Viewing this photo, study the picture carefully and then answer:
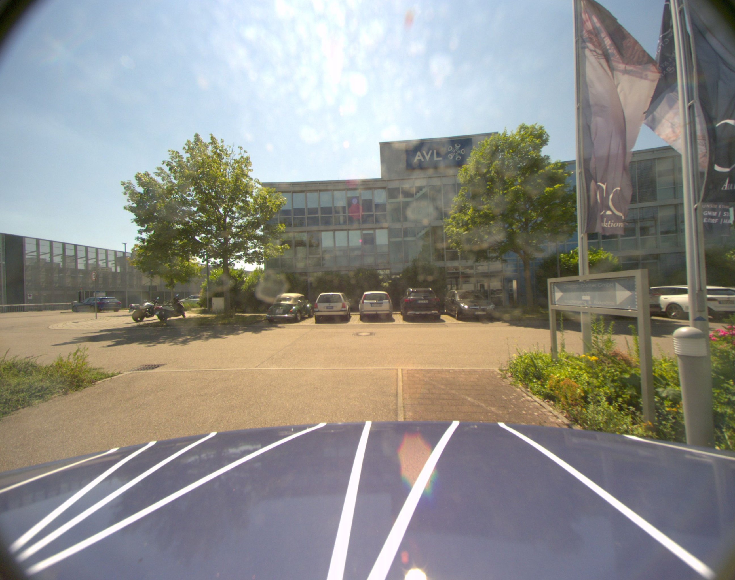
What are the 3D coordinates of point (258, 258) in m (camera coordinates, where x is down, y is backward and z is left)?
(-2.05, -15.34, 6.55)

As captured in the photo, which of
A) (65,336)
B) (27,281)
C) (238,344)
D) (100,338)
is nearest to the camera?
(238,344)

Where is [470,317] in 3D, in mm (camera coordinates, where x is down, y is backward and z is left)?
(1131, -11963, -4716)

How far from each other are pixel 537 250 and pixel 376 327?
989 centimetres

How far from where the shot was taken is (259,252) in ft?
52.1

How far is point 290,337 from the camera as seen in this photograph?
9717mm

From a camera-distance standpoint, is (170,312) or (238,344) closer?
(238,344)

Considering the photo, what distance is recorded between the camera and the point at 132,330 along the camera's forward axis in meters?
11.8

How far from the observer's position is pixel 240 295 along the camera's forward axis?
18.6 metres

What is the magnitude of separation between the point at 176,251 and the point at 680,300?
23557 millimetres

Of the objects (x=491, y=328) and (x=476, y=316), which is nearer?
(x=491, y=328)

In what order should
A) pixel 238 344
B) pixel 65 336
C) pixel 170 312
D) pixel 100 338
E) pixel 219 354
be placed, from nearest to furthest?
pixel 219 354, pixel 238 344, pixel 100 338, pixel 65 336, pixel 170 312

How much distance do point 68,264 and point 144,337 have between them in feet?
133

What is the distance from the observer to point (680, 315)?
11225 millimetres

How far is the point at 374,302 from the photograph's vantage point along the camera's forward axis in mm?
12942

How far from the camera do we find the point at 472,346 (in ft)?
25.6

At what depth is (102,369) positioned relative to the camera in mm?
6001

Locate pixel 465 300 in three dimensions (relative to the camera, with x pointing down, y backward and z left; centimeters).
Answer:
(46, -1562, -583)

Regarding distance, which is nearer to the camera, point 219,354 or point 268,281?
point 219,354

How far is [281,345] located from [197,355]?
2.26 m

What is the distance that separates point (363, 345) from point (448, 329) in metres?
4.52

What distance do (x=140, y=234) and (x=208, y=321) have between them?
499 centimetres

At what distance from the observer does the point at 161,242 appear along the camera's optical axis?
1153cm
